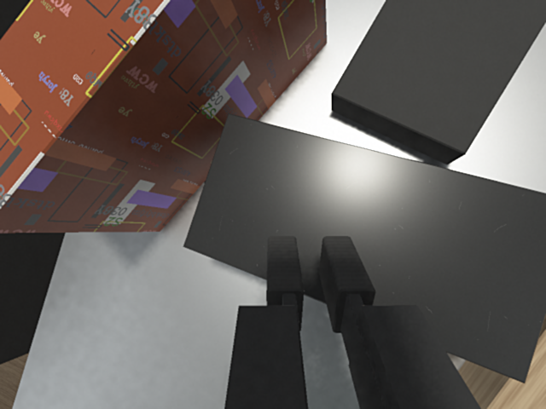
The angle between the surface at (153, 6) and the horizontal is 1°.
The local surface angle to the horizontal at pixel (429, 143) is 89°.
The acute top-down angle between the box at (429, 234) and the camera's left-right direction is 19°.
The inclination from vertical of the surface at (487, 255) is 90°.
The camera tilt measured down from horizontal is 76°.
